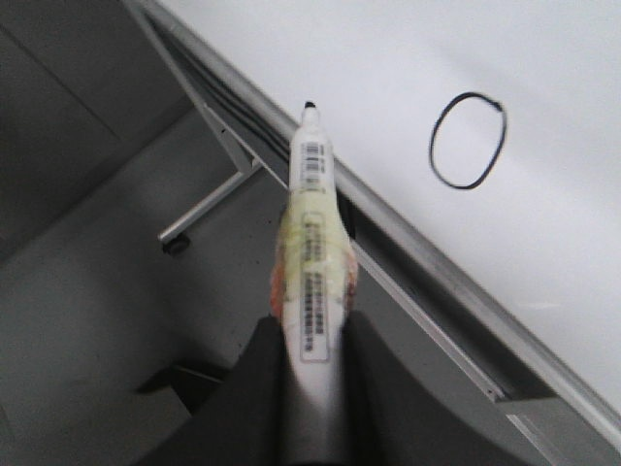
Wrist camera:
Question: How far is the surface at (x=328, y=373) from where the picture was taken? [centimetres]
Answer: Estimated at 9.7 cm.

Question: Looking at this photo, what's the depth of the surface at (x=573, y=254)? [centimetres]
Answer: About 24.2 cm from the camera.

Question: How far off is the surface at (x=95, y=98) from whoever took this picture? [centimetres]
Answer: That's 117.1 cm.

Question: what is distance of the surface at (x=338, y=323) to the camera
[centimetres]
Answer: 10.6 cm.

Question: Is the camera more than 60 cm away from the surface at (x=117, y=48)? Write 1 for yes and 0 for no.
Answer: 1

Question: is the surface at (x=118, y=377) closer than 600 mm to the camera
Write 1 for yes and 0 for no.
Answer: 0

